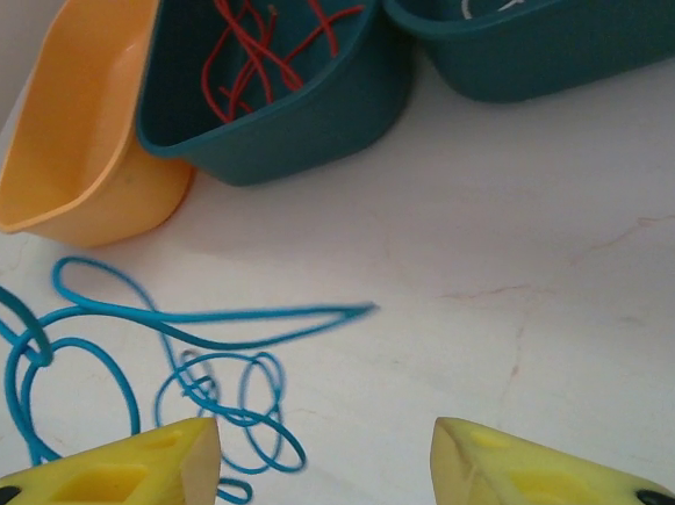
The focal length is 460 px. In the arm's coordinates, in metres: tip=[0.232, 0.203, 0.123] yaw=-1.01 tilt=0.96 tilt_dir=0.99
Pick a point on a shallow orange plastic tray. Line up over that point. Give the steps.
Shallow orange plastic tray: at (127, 196)
Where the gripper would land: (464, 452)
Offset right in the picture: about -0.185 m
Offset up in the picture: about 0.151 m
Picture right, in the arm's axes = (cos(yaw), sin(yaw)) = (cos(-1.01), sin(-1.01)) = (0.532, -0.847)
Picture up, in the arm's axes = (-sin(yaw), cos(yaw)) = (0.847, 0.532)
Move = offset right * picture right + offset up * picture up = -0.185 * (0.532, -0.847) + 0.151 * (0.847, 0.532) = (0.029, 0.237) m
Goal = tip + move = (0.232, 0.203) + (0.029, 0.237) = (0.261, 0.440) m
Length of the move = sqrt(0.029^2 + 0.237^2) = 0.239 m
Lined up to begin with (within 0.02 m)? 0.239 >= 0.02, so no
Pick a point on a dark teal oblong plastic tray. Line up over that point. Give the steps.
Dark teal oblong plastic tray: at (351, 99)
Where the gripper would land: (464, 452)
Offset right in the picture: about -0.024 m
Offset up in the picture: about 0.152 m
Picture right, in the arm's axes = (cos(yaw), sin(yaw)) = (cos(-1.01), sin(-1.01)) = (0.532, -0.847)
Picture up, in the arm's axes = (-sin(yaw), cos(yaw)) = (0.847, 0.532)
Move = offset right * picture right + offset up * picture up = -0.024 * (0.532, -0.847) + 0.152 * (0.847, 0.532) = (0.116, 0.101) m
Goal = tip + move = (0.232, 0.203) + (0.116, 0.101) = (0.348, 0.304) m
Length of the move = sqrt(0.116^2 + 0.101^2) = 0.154 m
Lined up to begin with (within 0.02 m)? 0.154 >= 0.02, so no
